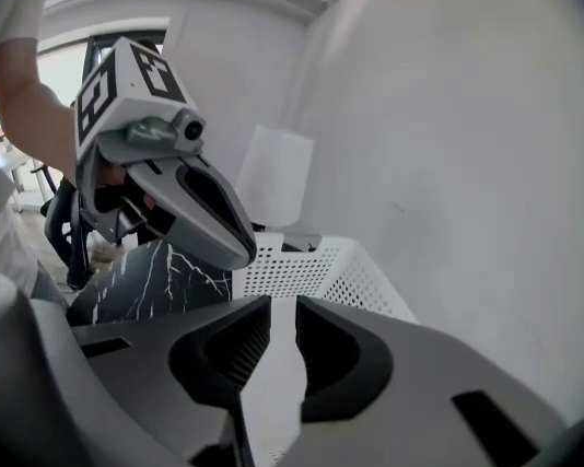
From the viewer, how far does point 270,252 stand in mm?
308

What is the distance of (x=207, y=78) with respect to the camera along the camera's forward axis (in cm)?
80.8

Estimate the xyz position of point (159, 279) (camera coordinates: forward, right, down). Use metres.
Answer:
(0.358, -0.344, 0.127)

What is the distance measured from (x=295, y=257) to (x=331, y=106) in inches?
28.14

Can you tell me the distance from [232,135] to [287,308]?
126.9 centimetres

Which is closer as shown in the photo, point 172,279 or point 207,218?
point 207,218

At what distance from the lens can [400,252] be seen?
384 millimetres

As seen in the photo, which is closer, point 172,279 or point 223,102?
point 172,279

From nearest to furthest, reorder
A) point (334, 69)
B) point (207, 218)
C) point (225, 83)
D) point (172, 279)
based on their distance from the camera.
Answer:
point (207, 218) < point (172, 279) < point (334, 69) < point (225, 83)

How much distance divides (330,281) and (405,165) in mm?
357

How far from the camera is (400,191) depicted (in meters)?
0.382

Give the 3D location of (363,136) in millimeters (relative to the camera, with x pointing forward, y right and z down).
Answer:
(481, 246, -326)

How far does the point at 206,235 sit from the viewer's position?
3.60 inches

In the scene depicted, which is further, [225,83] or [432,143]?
[225,83]

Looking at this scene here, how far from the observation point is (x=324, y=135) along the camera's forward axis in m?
0.689

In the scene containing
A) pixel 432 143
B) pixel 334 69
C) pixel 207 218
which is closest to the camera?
pixel 207 218

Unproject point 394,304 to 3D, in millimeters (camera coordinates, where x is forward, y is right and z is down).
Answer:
(246, 171, 122)

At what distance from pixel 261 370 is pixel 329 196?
2.017 ft

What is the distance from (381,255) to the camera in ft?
1.432

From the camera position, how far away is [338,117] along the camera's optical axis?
0.592m

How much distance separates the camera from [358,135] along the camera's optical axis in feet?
1.645

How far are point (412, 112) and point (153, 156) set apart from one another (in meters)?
0.546

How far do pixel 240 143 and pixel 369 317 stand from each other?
4.588 ft
